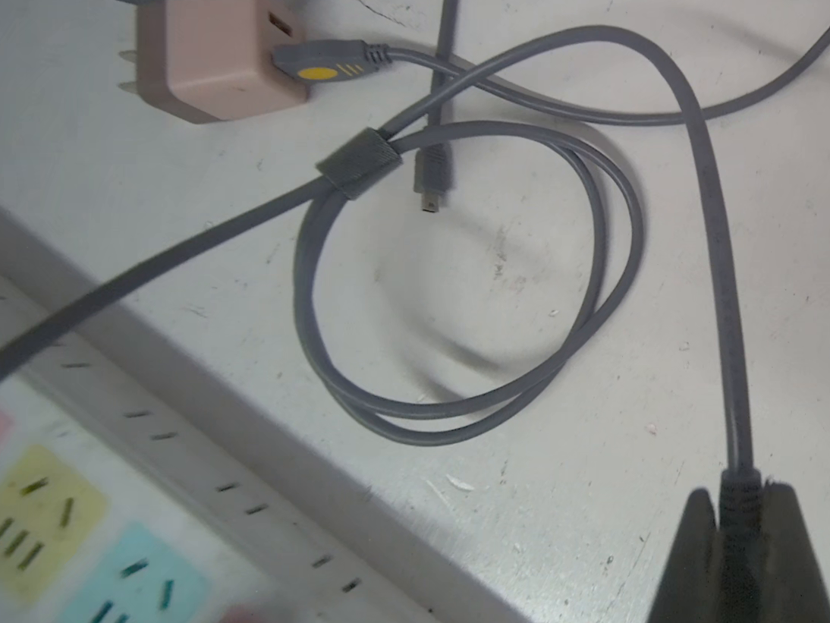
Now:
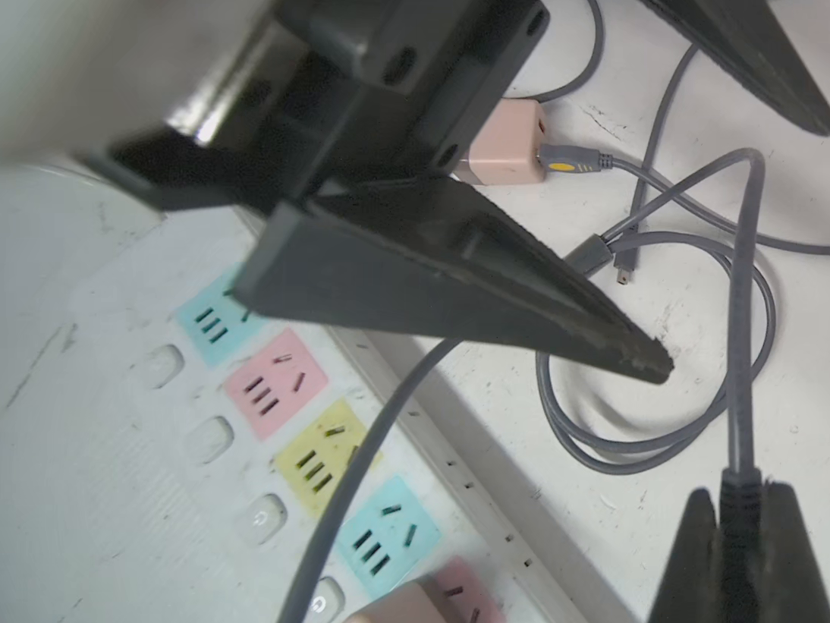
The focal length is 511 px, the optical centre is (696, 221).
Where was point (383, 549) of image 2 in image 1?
[132, 620]
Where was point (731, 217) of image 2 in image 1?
[568, 97]
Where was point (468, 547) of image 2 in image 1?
[248, 591]
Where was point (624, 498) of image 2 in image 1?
[480, 474]
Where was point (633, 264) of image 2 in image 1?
[445, 183]
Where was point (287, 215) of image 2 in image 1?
moved
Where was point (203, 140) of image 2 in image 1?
out of view
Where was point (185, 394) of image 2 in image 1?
out of view
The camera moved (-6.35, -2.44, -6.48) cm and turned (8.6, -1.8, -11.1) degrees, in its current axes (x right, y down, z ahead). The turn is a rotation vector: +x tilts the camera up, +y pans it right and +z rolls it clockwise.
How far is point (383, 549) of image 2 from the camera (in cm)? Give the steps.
Match in image 1: (132, 620)
Lens distortion: small, but non-square pixels can throw off triangulation
Depth: about 21.6 cm
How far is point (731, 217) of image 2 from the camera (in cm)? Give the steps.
Match in image 1: (568, 97)
Lens distortion: small
Corrected for the turn = (568, 97) rotated by (-8.6, 1.8, 11.1) degrees = (606, 156)
Shift in x = 606 - 731 = -125 px
Pixels from centre = 606 - 696 = -90 px
Depth = (focal length * move right - pixels from centre * move ahead) / shift = (511 * (-6.35) - (-90) * (-6.48)) / (-125) = (-3244.85 - 583.2) / (-125) = -3828.05 / (-125) = 30.6 cm
